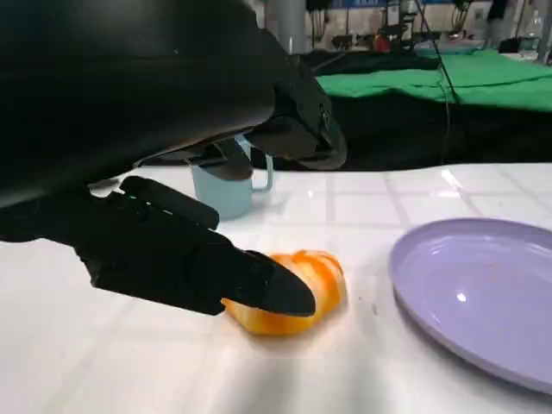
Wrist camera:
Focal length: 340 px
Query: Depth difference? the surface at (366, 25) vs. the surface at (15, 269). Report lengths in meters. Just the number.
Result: 4.026
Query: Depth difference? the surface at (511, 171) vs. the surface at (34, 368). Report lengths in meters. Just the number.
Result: 0.281
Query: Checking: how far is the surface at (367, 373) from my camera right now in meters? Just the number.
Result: 0.229
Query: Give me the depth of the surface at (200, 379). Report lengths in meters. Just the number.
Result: 0.232
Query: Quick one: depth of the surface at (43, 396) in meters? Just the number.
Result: 0.227
